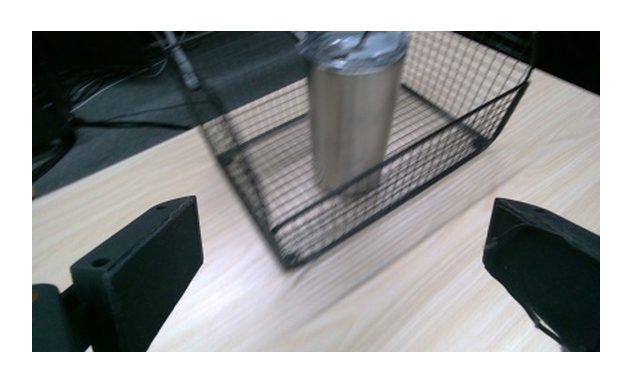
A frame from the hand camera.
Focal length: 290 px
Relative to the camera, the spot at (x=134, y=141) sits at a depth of 1403 mm.
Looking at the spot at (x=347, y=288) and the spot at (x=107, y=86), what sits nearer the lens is the spot at (x=347, y=288).
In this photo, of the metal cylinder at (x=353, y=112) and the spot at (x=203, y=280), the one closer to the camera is the metal cylinder at (x=353, y=112).
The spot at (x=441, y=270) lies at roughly 297 mm from the camera.
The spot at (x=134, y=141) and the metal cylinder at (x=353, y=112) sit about 1478 mm from each other.
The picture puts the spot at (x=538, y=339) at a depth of 256 mm.
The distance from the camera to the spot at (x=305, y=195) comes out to 367 mm.
